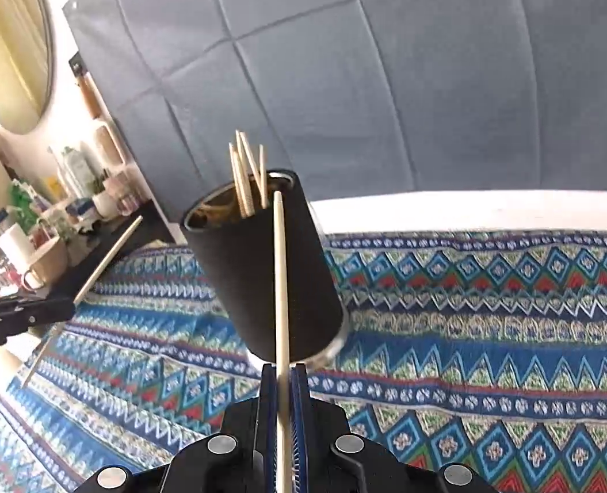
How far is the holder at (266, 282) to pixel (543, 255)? 0.305 m
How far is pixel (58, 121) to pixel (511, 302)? 1.046 m
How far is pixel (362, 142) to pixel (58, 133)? 0.814 m
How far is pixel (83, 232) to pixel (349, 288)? 0.720 m
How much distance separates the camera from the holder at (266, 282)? 0.276 m
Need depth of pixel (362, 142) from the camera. 0.517 m
